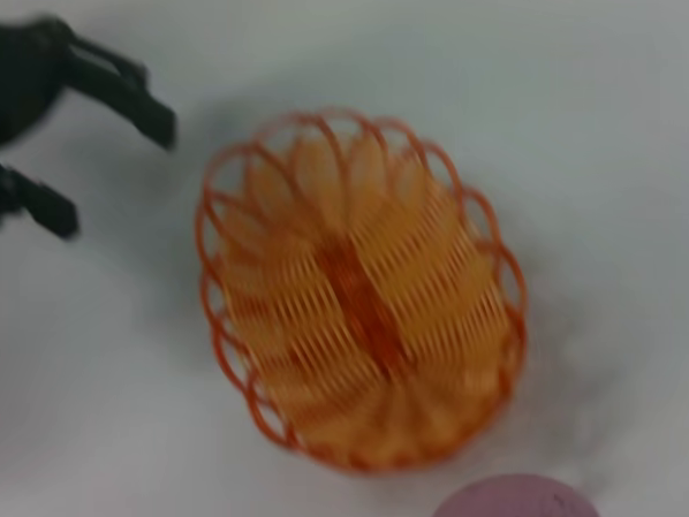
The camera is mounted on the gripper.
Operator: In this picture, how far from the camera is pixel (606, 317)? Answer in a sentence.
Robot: From the lens, pixel (606, 317) is about 30.1 centimetres away.
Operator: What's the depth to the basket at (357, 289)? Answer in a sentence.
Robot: Measured from the camera, the basket at (357, 289) is 32.7 centimetres away.
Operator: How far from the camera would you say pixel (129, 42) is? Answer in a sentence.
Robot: From the lens, pixel (129, 42) is about 46.3 centimetres away.
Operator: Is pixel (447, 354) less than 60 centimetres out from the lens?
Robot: Yes
